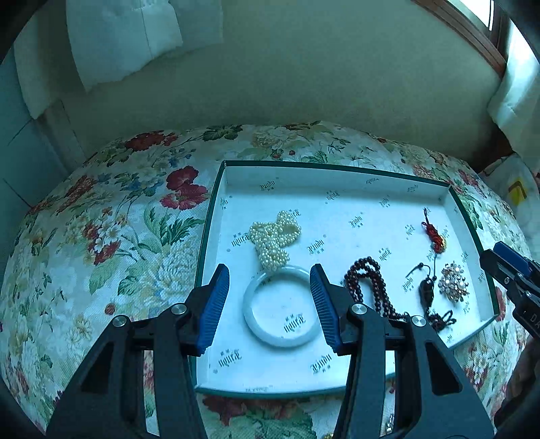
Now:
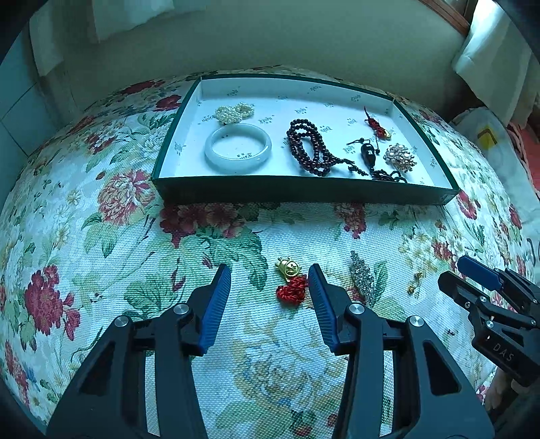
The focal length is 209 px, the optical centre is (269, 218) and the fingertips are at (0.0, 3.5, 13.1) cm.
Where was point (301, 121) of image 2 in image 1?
[363, 260]
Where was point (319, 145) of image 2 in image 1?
[381, 293]
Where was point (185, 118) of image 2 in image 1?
[212, 243]
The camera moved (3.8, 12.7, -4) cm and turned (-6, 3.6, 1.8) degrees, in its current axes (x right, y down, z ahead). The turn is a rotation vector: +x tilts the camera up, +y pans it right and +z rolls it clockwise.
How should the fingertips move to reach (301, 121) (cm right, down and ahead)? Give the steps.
Match in image 1: (363, 260)
Lens distortion: too large to triangulate
Depth by eye ≈ 21.6 cm
Right of the camera ≈ 3.6 cm
Down from the camera ≈ -10.9 cm
Offset = (right, down, depth) - fingertips = (3.6, -10.9, 21.6) - (0.0, 3.5, 13.1) = (3.6, -14.4, 8.5) cm
Would the fingertips close on that exact spot? no
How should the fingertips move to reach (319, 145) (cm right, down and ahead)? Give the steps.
Match in image 1: (381, 293)
Lens distortion: too large to triangulate
Depth by eye ≈ 20.7 cm
Right of the camera ≈ 5.3 cm
Down from the camera ≈ -7.7 cm
Offset = (right, down, depth) - fingertips = (5.3, -7.7, 20.7) - (0.0, 3.5, 13.1) = (5.3, -11.2, 7.6) cm
Would the fingertips close on that exact spot? no
